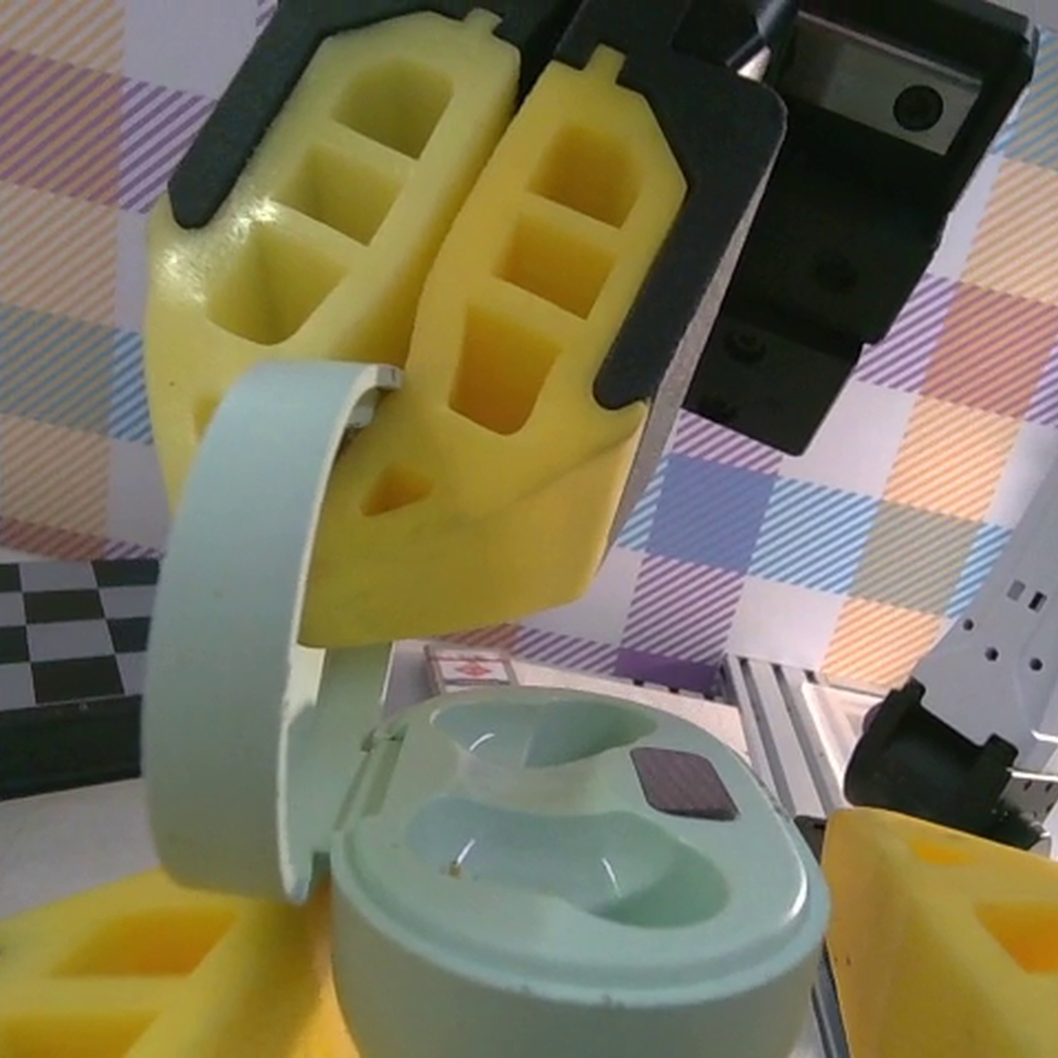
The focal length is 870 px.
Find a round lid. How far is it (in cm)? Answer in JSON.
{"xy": [258, 717], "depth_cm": 4.8}
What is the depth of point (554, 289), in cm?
8.8
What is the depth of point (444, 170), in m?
0.09
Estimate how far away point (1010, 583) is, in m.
0.38
